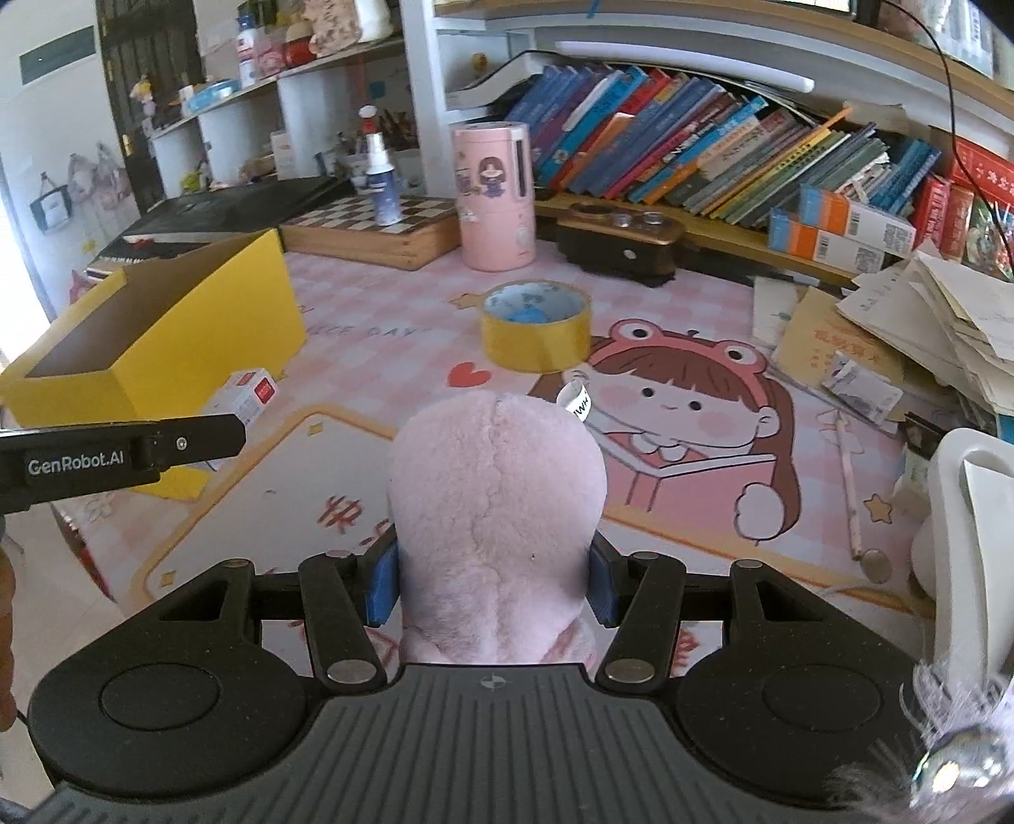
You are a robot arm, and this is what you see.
What's the minimum gripper opening that fits around the yellow tape roll?
A. 0.216 m
B. 0.054 m
C. 0.086 m
D. 0.136 m
C
Could you check which is nearer to the camera, the pencil or the pink plush toy?
A. the pink plush toy
B. the pencil
A
Depth estimate for the staple box at 244,396, please.
A. 0.094 m
B. 0.420 m
C. 0.887 m
D. 0.199 m
D
Out of the yellow tape roll and the yellow box at 165,336, which is closer in?
A. the yellow box
B. the yellow tape roll
A
